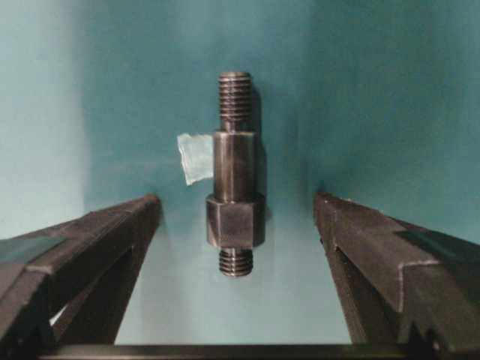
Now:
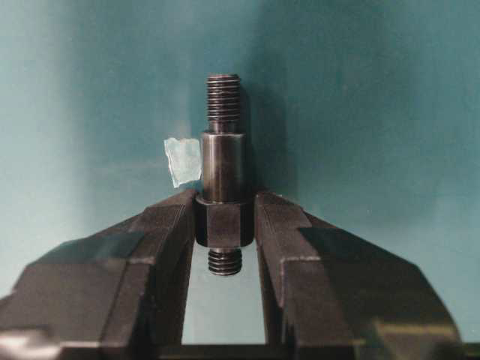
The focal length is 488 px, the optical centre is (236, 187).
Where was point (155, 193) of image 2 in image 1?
[166, 192]
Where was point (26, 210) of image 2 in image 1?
[36, 206]
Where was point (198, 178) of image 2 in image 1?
[211, 176]
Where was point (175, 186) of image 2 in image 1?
[187, 183]
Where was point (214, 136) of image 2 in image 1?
[226, 135]
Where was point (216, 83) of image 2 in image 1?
[228, 81]
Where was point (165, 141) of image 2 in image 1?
[178, 137]
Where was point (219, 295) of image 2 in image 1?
[227, 295]
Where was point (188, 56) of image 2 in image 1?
[202, 55]
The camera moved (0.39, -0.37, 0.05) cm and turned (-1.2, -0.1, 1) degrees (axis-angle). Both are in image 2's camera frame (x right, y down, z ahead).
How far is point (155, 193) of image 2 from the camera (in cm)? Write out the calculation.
In image 1: (166, 192)
Lens distortion: small
With the camera's turn undone = (166, 192) rotated by (1.2, 0.1, -1) degrees = (167, 183)
Disparity in x = 167 - 155 = 12 px
Pixels from centre = 167 - 236 = -69 px
Depth = (focal length * move right - pixels from centre * move ahead) / disparity = (488 * 0.39 - (-69) * 0.05) / 12 = (190.32 - (-3.45)) / 12 = 193.77 / 12 = 16.1 cm
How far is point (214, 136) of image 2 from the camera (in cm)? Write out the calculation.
In image 1: (226, 135)
Lens distortion: small
With the camera's turn undone = (226, 135) rotated by (1.2, 0.1, -1) degrees = (226, 125)
Disparity in x = 226 - 214 = 12 px
Pixels from centre = 226 - 236 = -10 px
Depth = (focal length * move right - pixels from centre * move ahead) / disparity = (488 * 0.39 - (-10) * 0.05) / 12 = (190.32 - (-0.5)) / 12 = 190.82 / 12 = 15.9 cm
